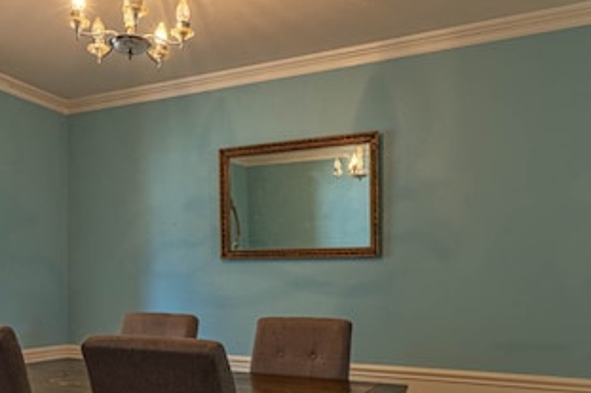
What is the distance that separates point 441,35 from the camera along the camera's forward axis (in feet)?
10.7

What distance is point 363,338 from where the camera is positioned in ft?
10.6

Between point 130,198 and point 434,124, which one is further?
point 130,198

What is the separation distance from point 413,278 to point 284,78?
4.53 ft

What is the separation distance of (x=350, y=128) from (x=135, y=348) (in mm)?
2214

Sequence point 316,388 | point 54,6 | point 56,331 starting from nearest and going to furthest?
point 316,388, point 54,6, point 56,331

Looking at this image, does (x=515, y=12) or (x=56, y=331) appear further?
(x=56, y=331)

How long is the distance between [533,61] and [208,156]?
1830 millimetres

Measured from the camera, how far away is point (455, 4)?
298cm

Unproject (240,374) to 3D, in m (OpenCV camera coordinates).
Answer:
(-0.23, 0.76, 2.41)

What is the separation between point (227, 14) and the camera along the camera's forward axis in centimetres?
295

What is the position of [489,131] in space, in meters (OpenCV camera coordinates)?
(0.95, -0.30, 3.17)

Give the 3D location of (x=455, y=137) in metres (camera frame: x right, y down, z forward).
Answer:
(0.80, -0.28, 3.22)

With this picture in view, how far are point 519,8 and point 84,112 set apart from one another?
2.75 m

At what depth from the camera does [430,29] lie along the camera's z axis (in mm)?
3240

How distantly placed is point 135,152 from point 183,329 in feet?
5.31

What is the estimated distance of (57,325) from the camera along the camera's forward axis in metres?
3.87

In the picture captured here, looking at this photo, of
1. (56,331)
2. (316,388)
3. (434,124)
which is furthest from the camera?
(56,331)

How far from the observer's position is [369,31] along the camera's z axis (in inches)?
127

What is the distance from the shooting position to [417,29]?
10.6 feet

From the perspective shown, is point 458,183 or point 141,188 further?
point 141,188

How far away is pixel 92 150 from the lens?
407cm

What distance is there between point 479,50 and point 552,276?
118 cm
